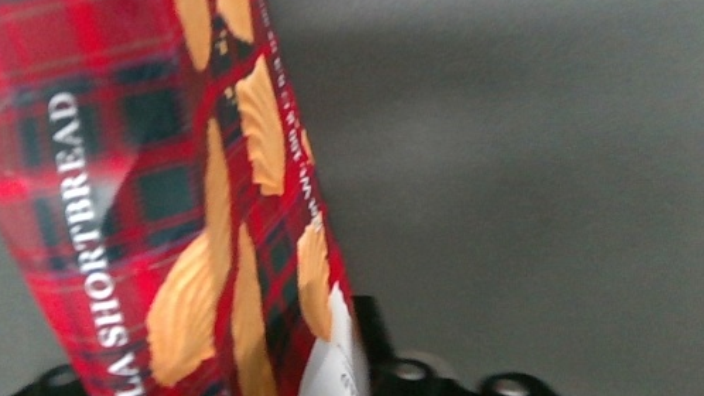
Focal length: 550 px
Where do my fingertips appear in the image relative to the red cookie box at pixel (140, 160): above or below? Below.
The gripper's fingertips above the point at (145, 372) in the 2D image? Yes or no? Yes.
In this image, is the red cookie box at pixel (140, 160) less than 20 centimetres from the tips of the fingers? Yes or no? Yes.
